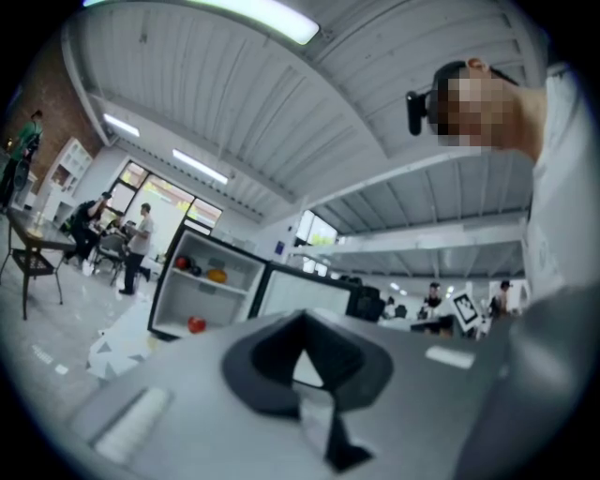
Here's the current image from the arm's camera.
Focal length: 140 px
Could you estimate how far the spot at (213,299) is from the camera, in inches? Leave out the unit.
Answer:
25.9
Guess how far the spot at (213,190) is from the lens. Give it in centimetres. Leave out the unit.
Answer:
356.9
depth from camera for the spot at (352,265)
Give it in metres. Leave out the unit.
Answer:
1.061
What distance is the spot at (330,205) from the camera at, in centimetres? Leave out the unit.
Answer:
115.4
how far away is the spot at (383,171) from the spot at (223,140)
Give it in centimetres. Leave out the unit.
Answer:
227.1
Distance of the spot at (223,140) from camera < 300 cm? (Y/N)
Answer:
Y
